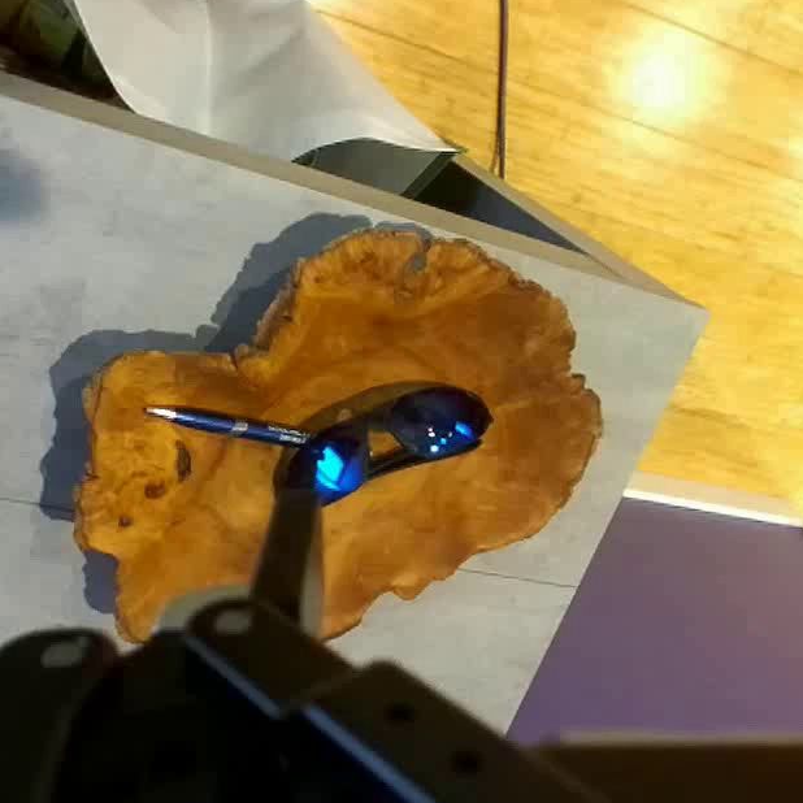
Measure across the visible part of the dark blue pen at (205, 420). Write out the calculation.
Physical size ≈ 9.8 cm
Edges: (146, 410), (308, 439)
Size in pixels = sqrt((308 - 146)^2 + (439 - 410)^2) = 165 px
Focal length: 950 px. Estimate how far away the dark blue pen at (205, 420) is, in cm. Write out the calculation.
Distance = focal length * physical size / size in pixels = 950 * 9.8 / 165 = 56.4 cm
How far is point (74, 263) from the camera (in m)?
0.502
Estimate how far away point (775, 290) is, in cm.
177.2
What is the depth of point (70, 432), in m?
0.545
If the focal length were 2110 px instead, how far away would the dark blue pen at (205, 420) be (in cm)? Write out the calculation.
Distance = focal length * physical size / size in pixels = 2110 * 9.8 / 165 = 125.3 cm
